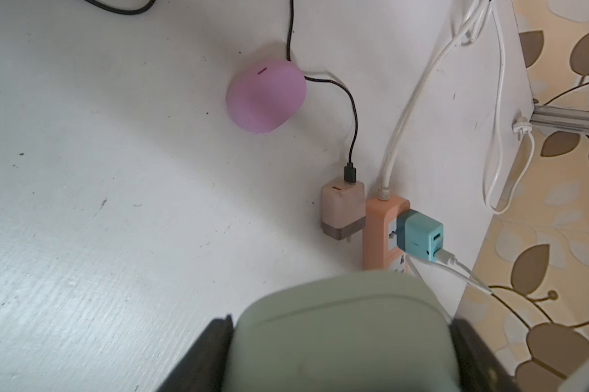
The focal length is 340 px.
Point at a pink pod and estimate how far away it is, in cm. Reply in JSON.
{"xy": [266, 96], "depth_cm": 23.2}
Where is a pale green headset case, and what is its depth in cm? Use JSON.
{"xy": [339, 331], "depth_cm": 7.3}
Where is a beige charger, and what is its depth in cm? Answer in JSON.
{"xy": [341, 212], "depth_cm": 31.3}
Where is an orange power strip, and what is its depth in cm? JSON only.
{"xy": [380, 232], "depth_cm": 36.3}
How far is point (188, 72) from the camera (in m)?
0.218
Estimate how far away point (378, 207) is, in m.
0.366
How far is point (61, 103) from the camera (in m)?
0.176
